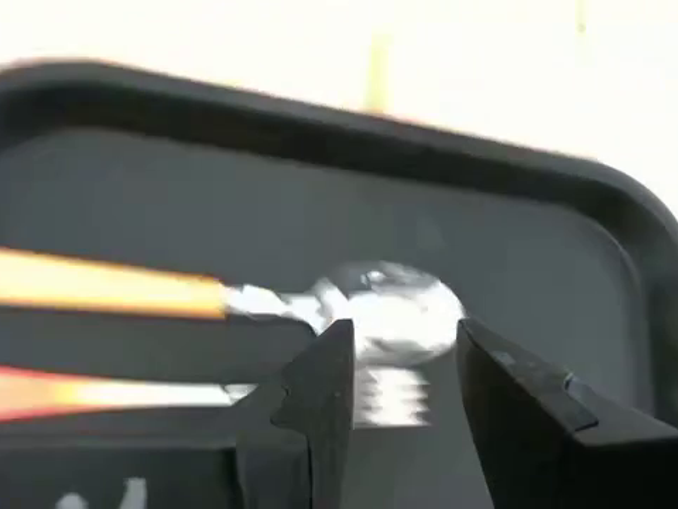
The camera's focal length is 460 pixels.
Q: How far into the scene is pixel x=538, y=37, counting from the camera?
A: 26.8 cm
Q: How far does pixel x=626, y=301 lie from the point of view of this shot?
A: 23.2 cm
Q: Depth reading at pixel x=38, y=330?
A: 18.3 cm
Q: What depth does the camera see pixel x=171, y=301 at?
A: 19.2 cm
Q: If I'm looking through this camera, how far away is pixel x=76, y=168?
A: 20.0 cm
Q: depth from camera for pixel x=277, y=308
A: 20.0 cm
Q: Tell me how far into the scene pixel x=188, y=201 sits, measured from the camera.
A: 20.5 cm
